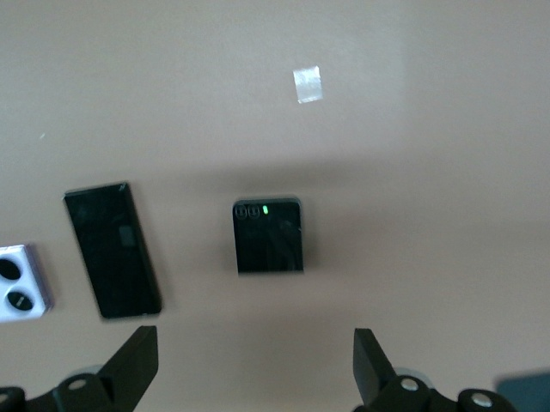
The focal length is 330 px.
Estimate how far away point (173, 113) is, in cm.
33.5
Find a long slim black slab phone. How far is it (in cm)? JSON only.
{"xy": [113, 251], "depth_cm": 36.8}
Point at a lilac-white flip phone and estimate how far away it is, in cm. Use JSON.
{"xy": [21, 284], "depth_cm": 37.4}
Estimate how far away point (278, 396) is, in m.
0.418
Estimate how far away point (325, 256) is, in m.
0.369
